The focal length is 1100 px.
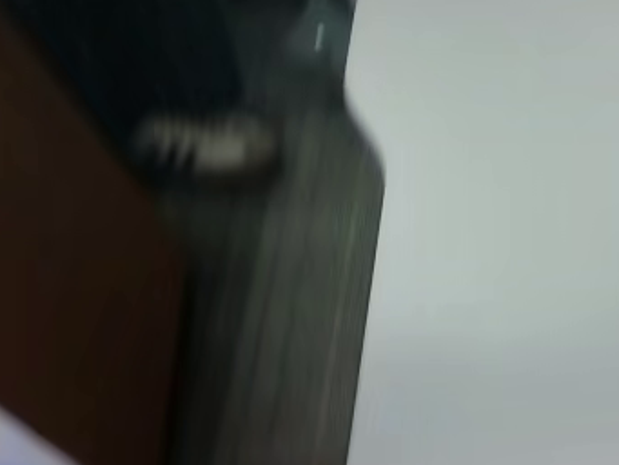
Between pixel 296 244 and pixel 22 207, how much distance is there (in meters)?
0.425

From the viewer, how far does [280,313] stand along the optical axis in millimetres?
1315

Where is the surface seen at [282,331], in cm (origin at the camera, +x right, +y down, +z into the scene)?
(-3.2, 11.7, 130.0)

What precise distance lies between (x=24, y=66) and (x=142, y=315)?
1.011 feet

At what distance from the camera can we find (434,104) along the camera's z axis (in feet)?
1.386

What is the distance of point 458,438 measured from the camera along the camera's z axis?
345 millimetres

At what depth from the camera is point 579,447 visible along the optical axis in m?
0.330

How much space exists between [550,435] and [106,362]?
841mm

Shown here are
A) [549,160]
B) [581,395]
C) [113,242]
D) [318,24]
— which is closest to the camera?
[581,395]

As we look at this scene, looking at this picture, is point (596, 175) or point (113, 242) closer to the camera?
point (596, 175)

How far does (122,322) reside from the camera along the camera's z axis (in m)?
1.170

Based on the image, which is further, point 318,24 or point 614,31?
point 318,24

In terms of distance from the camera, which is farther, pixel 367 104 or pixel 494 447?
pixel 367 104

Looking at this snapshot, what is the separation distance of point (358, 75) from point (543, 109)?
8.0 cm

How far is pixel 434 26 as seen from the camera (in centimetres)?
44.5

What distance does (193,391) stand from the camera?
1292 mm

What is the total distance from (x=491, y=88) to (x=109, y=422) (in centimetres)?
78.8

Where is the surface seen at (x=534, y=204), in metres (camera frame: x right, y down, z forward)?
(0.079, -0.010, 0.382)

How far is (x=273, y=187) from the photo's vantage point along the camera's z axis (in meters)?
1.422

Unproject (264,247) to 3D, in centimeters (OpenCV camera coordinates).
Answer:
(-5.6, 1.9, 137.6)

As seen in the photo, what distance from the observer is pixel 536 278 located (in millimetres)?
366

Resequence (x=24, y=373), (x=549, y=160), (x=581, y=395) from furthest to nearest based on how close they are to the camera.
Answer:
1. (x=24, y=373)
2. (x=549, y=160)
3. (x=581, y=395)

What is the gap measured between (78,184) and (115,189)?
0.081 metres
